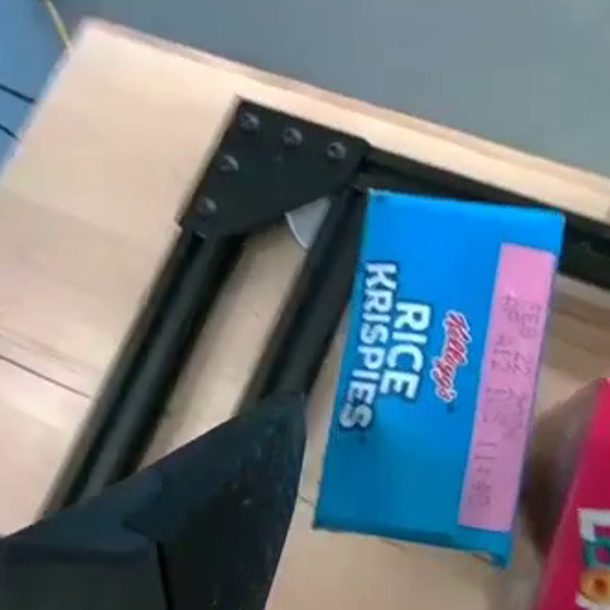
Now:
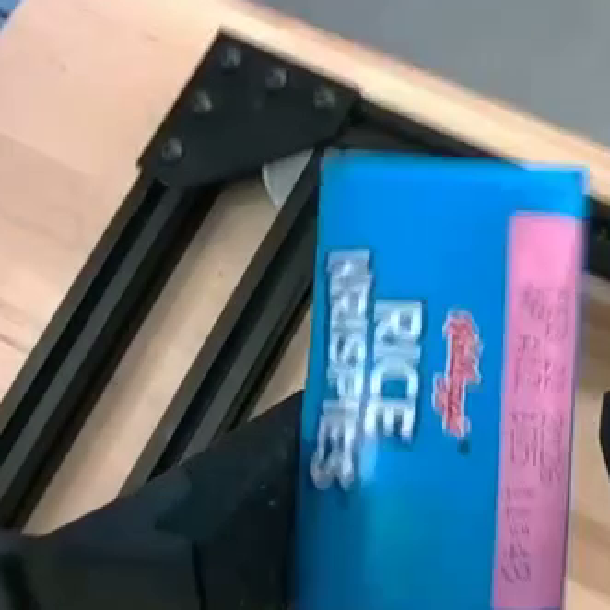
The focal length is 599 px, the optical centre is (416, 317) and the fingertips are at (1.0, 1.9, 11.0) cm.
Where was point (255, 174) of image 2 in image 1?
[278, 221]
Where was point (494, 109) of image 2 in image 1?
[484, 146]
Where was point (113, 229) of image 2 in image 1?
[163, 277]
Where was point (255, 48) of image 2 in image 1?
[271, 111]
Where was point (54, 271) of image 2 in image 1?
[105, 323]
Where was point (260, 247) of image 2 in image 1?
[293, 284]
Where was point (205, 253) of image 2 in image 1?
[240, 293]
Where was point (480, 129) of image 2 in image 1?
[474, 165]
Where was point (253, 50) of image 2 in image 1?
[270, 113]
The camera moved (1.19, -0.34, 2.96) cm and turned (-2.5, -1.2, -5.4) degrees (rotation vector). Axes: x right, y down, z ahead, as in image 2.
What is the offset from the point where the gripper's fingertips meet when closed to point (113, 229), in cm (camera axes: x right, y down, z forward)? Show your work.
Match in image 1: (163, 277)
Lens distortion: small
Without the rotation = (163, 277) rotated by (2.5, 1.2, 5.4) degrees = (183, 228)
Parallax in x = 183 - 113 = 70 px
Pixels from centre = 183 - 416 = -233 px
Depth = (focal length × move right - pixels from centre × move ahead) / parallax = (599 × 1.19 - (-233) × 2.96) / 70 = (712.81 - (-689.68)) / 70 = 1402.49 / 70 = 20.0 cm
Right of the camera = (x - centre x) × depth / focal length = (113 - 416) × 20.0 / 599 = -10.1 cm
Down from the camera = (y - centre y) × depth / focal length = (229 - 317) × 20.0 / 599 = -2.9 cm
Offset = (right, down, depth) - fingertips = (-10.1, -2.9, 20.0) - (1.0, 1.9, 11.0) = (-11.1, -4.8, 9.0) cm
Is that point where the fingertips would close? no
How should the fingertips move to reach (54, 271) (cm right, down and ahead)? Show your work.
Match in image 1: (105, 323)
Lens distortion: small
Without the rotation = (105, 323) rotated by (2.5, 1.2, 5.4) degrees = (122, 269)
Parallax in x = 122 - 54 = 68 px
Pixels from centre = 122 - 416 = -294 px
Depth = (focal length × move right - pixels from centre × move ahead) / parallax = (599 × 1.19 - (-294) × 2.96) / 68 = (712.81 - (-870.24)) / 68 = 1583.05 / 68 = 23.3 cm
Right of the camera ≈ -14.3 cm
Down from the camera ≈ -1.8 cm
Offset = (right, down, depth) - fingertips = (-14.3, -1.8, 23.3) - (1.0, 1.9, 11.0) = (-15.3, -3.7, 12.3) cm
Is that point where the fingertips would close? no
